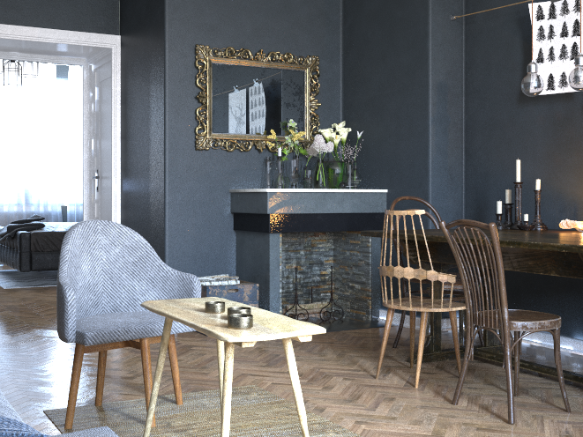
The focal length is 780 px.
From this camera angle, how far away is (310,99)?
6.10m

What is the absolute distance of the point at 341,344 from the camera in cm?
489

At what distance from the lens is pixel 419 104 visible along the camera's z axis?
5.43 metres

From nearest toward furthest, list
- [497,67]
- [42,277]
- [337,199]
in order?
[497,67] < [337,199] < [42,277]

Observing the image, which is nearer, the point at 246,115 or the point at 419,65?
the point at 419,65

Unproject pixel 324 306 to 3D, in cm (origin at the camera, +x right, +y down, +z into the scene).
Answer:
(24, 65, 582)

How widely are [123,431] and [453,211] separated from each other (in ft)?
10.2

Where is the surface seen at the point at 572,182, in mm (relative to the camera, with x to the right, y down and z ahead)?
(1658, -212, 4662)

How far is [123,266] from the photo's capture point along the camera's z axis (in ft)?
11.3

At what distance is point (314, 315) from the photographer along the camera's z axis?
578cm

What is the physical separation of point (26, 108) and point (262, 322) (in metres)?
9.13

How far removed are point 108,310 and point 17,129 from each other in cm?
784

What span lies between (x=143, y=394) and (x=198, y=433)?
2.27 feet

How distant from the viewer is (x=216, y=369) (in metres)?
4.14

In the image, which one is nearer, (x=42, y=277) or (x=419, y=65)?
(x=419, y=65)

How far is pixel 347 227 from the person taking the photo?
5641 millimetres

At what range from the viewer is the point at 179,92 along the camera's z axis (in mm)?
5610

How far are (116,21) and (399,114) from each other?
259cm

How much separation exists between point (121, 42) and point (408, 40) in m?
2.47

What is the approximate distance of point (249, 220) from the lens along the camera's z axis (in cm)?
560

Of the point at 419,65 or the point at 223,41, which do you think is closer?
the point at 419,65

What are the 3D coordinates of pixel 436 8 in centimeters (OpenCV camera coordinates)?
(99, -144, 534)

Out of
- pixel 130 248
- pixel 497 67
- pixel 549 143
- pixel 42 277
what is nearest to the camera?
pixel 130 248
